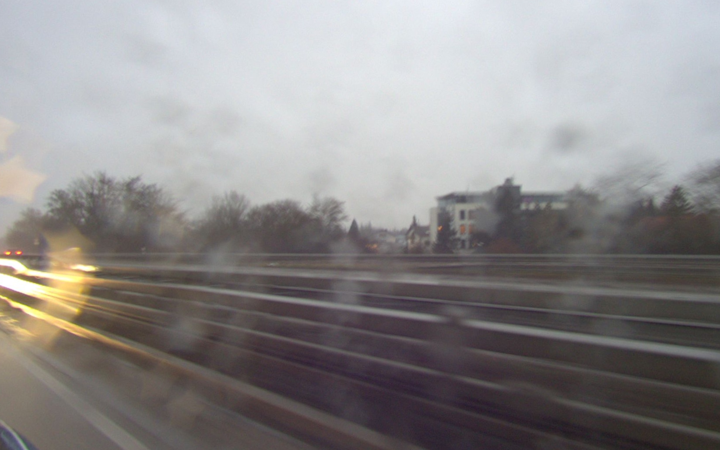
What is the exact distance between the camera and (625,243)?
30318mm

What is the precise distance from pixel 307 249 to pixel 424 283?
64.4m

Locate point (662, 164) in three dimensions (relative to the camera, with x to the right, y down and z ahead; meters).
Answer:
(22.96, -4.42, 32.55)

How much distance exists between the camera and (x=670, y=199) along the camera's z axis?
36.3 m

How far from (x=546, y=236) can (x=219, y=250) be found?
59348 mm

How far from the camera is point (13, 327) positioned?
853cm

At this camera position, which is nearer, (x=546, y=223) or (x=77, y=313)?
(x=77, y=313)

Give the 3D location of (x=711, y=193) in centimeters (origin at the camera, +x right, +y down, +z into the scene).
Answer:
(2820, -243, 3424)

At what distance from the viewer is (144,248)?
51746 mm

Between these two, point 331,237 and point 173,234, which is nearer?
point 173,234

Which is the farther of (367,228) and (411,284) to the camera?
(367,228)

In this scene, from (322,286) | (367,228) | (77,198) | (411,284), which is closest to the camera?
(411,284)

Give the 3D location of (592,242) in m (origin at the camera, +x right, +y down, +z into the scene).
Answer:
(20.08, 1.44, 37.04)

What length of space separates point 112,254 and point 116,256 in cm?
110

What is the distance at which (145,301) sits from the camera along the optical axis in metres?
10.4

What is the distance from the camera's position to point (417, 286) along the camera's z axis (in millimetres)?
4330

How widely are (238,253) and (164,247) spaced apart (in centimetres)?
1419

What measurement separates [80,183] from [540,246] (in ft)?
244

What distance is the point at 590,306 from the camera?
3250mm

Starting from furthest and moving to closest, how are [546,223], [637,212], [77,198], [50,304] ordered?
[546,223]
[77,198]
[637,212]
[50,304]

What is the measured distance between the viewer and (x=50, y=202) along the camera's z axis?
73.3 metres

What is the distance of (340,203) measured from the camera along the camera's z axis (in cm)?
5999

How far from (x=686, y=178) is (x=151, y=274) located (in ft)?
137
